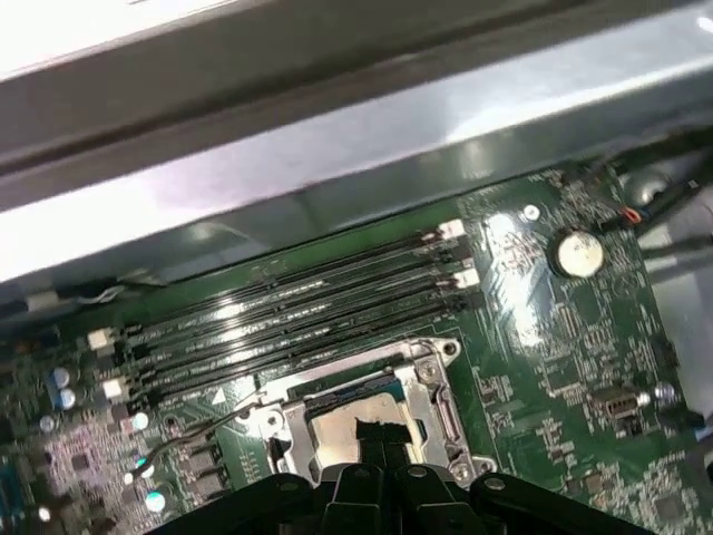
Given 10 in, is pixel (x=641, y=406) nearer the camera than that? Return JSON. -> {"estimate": true}
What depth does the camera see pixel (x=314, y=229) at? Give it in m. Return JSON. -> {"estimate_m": 0.175}
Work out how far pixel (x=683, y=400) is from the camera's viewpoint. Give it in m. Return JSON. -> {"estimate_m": 0.201}
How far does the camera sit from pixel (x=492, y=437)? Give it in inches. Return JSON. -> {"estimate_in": 7.8}
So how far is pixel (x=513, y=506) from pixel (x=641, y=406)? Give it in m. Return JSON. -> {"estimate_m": 0.127}
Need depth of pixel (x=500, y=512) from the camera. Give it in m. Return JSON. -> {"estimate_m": 0.101}
